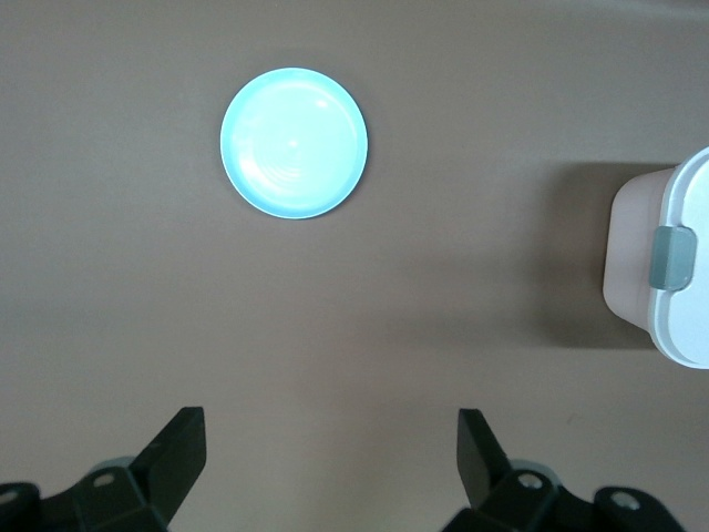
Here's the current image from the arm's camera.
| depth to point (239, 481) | 62.0 centimeters |
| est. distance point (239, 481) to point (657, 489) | 62.3 centimeters |
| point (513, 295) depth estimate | 59.3 centimeters |
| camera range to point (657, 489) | 64.1 centimeters |
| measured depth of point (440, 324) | 59.6 centimeters |
